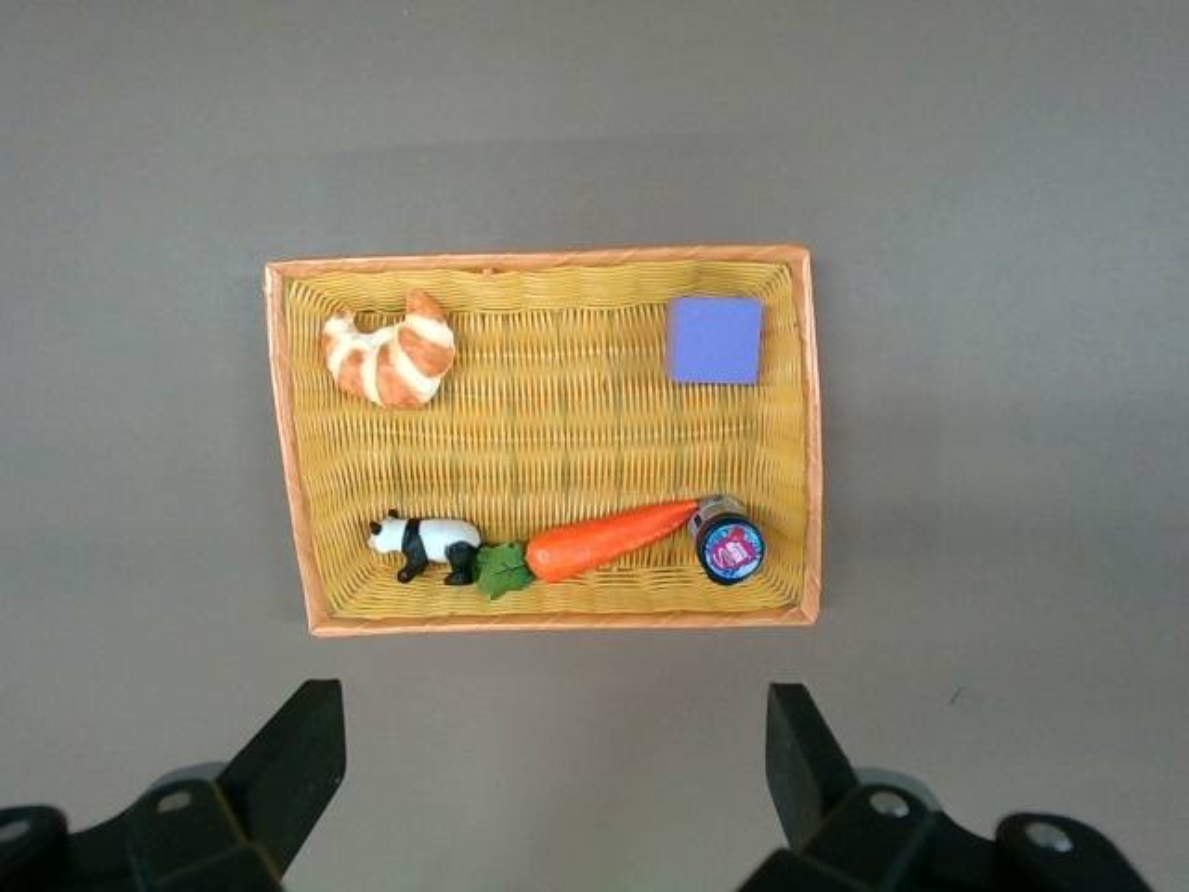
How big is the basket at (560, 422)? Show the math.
Real span: about 39.7 cm
Edge pixels: (281, 451), (818, 433)
Apparent span = sqrt((818 - 281)^2 + (451 - 433)^2) = 537 px
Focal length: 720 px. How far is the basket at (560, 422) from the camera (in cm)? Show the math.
Distance from the camera = focal length * real span / apparent span = 720 * 39.7 / 537 = 53.2 cm
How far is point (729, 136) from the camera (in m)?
0.56
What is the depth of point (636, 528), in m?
0.58
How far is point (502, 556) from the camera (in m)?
0.57
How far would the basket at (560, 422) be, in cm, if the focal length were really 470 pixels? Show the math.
Distance from the camera = focal length * real span / apparent span = 470 * 39.7 / 537 = 34.7 cm
